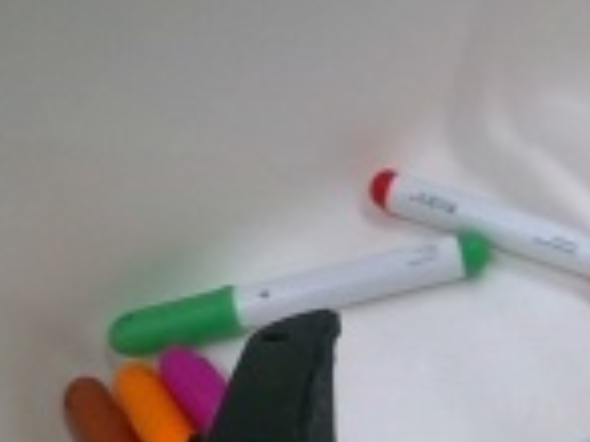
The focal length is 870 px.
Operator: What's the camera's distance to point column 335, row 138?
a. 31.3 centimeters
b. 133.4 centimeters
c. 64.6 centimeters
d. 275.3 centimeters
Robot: a
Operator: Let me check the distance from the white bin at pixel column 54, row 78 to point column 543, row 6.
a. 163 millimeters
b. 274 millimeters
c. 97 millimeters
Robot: a
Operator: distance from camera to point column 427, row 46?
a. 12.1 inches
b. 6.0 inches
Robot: a
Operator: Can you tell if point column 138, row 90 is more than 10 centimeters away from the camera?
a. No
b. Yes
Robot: b
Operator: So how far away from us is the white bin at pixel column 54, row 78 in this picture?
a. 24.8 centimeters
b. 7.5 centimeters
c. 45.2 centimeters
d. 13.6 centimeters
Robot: a
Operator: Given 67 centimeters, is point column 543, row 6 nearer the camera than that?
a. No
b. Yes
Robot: b
